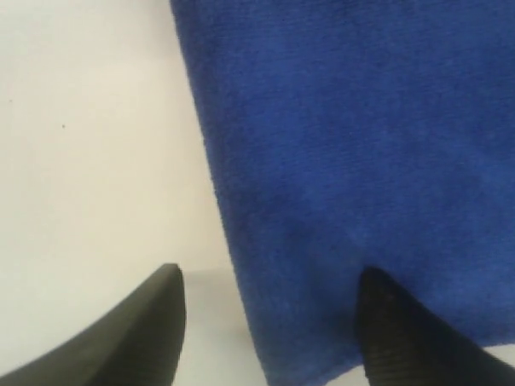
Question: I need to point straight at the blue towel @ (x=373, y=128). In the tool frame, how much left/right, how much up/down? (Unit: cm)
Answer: right: 2.8, then up: 4.7

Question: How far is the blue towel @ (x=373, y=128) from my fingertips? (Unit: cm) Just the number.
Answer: 5.6

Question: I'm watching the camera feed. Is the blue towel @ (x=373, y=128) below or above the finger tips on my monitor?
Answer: above

